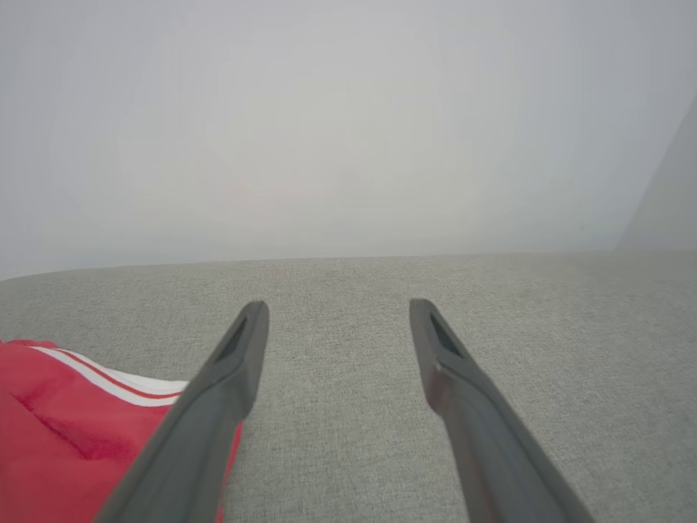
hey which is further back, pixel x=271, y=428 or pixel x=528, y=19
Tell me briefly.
pixel x=528, y=19
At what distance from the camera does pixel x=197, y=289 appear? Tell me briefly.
Somewhere near 347 mm.
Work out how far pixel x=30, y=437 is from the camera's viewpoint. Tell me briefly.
166 mm or so.
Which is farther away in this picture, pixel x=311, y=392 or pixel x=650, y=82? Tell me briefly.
Pixel x=650, y=82, I'd say.
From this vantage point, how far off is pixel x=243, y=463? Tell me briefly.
About 204 mm.
